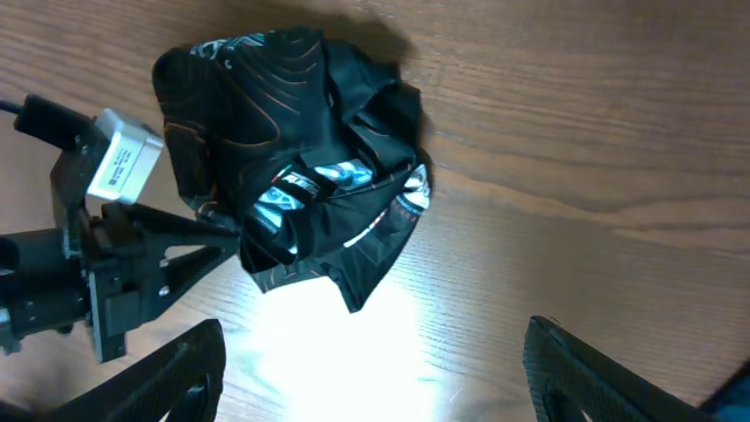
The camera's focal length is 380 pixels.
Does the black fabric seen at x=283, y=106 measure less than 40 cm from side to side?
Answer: Yep
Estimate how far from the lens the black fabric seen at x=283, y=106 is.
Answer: 28.2 cm
